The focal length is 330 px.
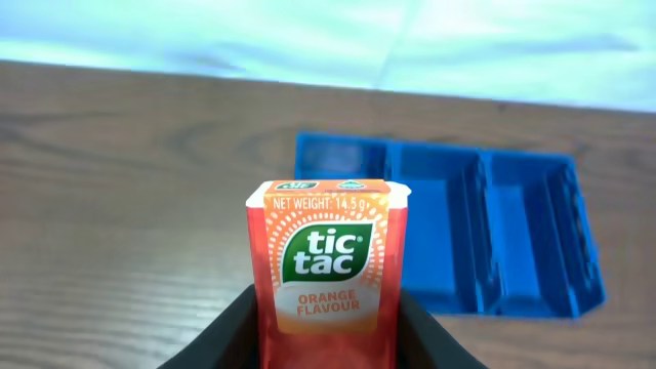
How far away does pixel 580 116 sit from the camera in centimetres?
48.2

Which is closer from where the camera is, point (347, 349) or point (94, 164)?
point (347, 349)

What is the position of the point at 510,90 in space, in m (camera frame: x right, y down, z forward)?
(0.260, -0.130, 0.451)

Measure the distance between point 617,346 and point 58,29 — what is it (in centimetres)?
73.1

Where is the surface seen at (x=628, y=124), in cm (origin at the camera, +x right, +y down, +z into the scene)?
(45.5, -9.0, 48.6)

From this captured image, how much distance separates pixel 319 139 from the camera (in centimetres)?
33.4

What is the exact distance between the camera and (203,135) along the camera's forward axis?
41.3 cm

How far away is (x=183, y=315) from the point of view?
33.9cm

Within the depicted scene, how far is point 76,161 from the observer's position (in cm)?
38.5

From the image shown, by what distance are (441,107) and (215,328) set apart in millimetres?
457

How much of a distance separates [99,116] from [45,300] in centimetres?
21.6

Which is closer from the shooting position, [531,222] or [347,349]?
[347,349]

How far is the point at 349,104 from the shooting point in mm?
449

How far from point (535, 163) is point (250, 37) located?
0.346m

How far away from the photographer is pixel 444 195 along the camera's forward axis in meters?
0.411

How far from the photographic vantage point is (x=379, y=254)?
7.8 cm

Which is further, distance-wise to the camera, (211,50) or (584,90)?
(584,90)
